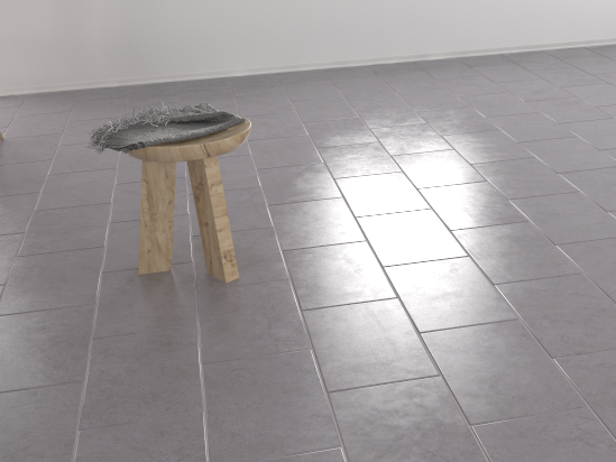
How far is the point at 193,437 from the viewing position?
2.43 meters

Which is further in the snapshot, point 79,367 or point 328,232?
point 328,232

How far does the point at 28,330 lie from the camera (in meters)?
3.06

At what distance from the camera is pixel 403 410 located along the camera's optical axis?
2.45 m

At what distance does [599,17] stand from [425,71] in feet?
4.57

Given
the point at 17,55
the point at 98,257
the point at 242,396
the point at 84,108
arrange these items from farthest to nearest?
1. the point at 17,55
2. the point at 84,108
3. the point at 98,257
4. the point at 242,396

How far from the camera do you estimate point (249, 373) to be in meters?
2.70

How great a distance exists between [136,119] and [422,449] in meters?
1.56

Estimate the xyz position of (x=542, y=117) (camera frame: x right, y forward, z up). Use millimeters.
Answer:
(1195, 4974, 579)

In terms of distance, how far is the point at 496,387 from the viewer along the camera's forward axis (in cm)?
252

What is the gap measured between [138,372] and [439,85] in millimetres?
3507

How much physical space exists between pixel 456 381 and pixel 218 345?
0.70 metres

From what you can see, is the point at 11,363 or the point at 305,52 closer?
the point at 11,363

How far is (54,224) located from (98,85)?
2.57 meters

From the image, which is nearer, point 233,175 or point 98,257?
point 98,257

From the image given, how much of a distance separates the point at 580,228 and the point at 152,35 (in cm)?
360

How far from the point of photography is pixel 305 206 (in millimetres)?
3927

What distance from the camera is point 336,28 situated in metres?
6.40

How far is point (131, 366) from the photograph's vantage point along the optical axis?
2.79m

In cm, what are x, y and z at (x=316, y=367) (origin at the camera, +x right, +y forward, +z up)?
(3, 270, -36)

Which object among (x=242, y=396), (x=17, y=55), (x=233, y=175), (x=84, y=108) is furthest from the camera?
(x=17, y=55)

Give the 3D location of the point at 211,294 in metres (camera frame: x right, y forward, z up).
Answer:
(-0.30, 3.20, -0.20)

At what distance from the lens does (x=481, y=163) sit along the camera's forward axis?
4.31 meters
